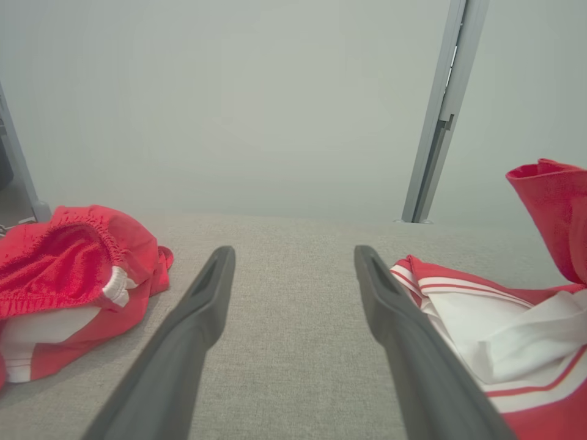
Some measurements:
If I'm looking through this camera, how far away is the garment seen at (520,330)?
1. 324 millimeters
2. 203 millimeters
2

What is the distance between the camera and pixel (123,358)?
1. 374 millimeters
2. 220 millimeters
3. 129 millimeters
2

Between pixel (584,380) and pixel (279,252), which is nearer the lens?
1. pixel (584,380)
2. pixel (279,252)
1

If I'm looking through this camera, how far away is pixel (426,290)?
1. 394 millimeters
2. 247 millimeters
2

